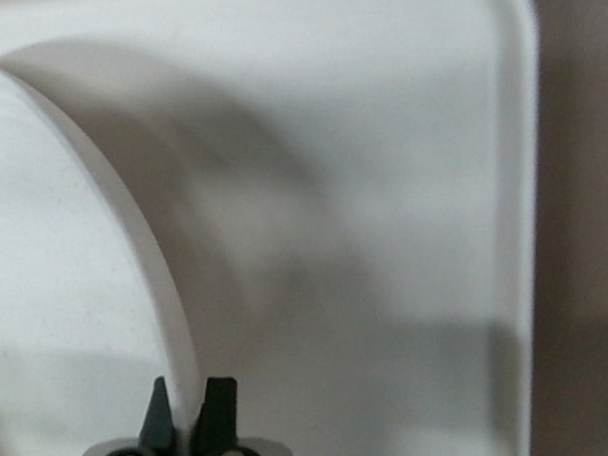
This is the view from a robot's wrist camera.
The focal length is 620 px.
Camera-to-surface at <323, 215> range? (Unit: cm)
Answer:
Roughly 17.1 cm
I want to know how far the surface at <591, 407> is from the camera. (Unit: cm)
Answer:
Roughly 16.3 cm
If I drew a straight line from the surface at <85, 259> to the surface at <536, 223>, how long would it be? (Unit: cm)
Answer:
Roughly 12.6 cm
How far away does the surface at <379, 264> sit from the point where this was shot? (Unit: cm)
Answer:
Roughly 16.9 cm
